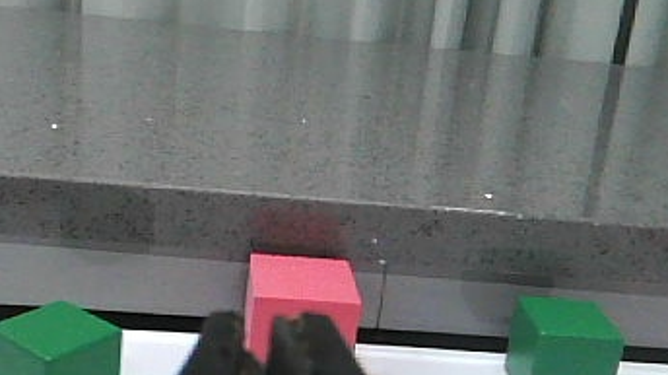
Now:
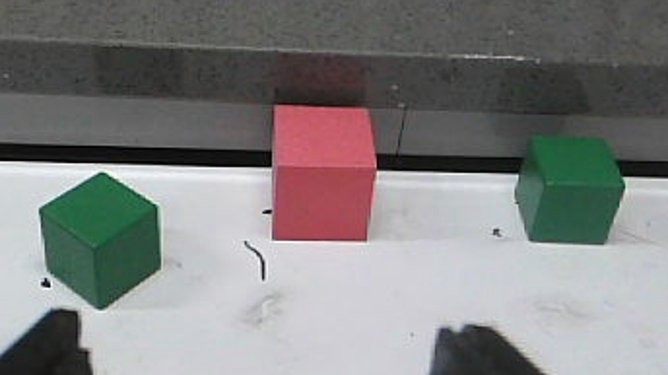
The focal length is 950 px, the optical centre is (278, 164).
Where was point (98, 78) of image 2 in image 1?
[65, 221]
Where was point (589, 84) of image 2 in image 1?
[572, 245]
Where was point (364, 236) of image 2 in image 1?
out of view
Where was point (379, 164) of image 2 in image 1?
[358, 337]
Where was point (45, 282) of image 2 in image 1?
out of view
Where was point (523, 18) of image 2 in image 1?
[499, 189]
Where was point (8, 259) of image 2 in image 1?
out of view
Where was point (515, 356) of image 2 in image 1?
on the gripper
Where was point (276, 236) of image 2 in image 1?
out of view
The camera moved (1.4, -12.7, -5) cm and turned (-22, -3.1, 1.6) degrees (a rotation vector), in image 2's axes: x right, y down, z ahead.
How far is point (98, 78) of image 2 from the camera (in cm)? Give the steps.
Match in image 1: (65, 221)
Lens distortion: small
With the camera's turn undone = (65, 221) rotated by (22, 3.1, -1.6) degrees = (106, -148)
Parallax in y = -148 - 78 = -226 px
Pixels from centre = -148 - 164 = -312 px
Depth = (focal length · move down - pixels from centre · move ahead) / parallax = (950 · (-12.7) - (-312) · (-5)) / (-226) = (-12065 - 1560) / (-226) = -13625 / (-226) = 60.3 cm
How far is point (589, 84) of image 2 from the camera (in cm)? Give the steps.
Match in image 1: (572, 245)
Lens distortion: small
With the camera's turn undone = (572, 245) rotated by (22, 3.1, -1.6) degrees = (642, -141)
Parallax in y = -141 - 84 = -225 px
Pixels from centre = -141 - 164 = -305 px
Depth = (focal length · move down - pixels from centre · move ahead) / parallax = (950 · (-12.7) - (-305) · (-5)) / (-225) = (-12065 - 1525) / (-225) = -13590 / (-225) = 60.4 cm
